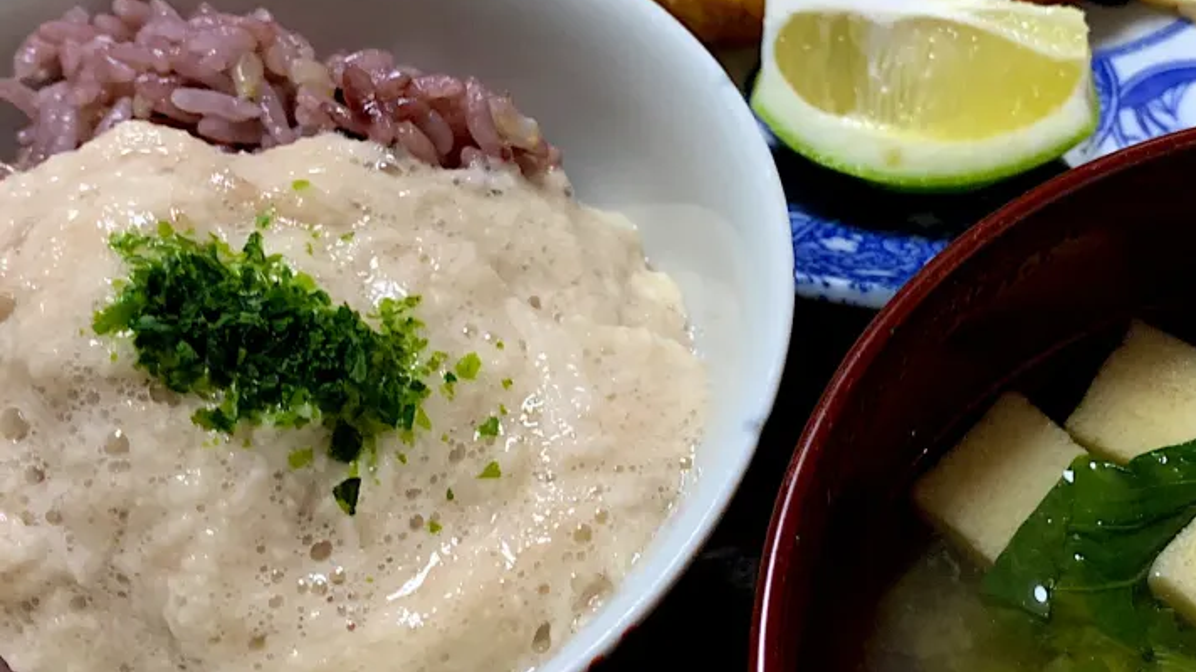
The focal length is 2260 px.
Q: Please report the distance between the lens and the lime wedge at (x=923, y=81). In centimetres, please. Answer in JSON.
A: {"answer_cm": 31.5}
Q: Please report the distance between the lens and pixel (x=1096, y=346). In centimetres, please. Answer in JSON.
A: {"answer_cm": 25.2}
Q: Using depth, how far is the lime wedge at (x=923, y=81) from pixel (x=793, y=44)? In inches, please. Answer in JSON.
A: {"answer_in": 0.7}
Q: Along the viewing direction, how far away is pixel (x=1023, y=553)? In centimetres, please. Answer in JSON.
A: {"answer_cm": 24.2}
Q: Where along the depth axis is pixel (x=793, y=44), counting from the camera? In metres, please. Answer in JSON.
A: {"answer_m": 0.314}
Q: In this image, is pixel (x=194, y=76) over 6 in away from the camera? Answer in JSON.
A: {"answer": true}
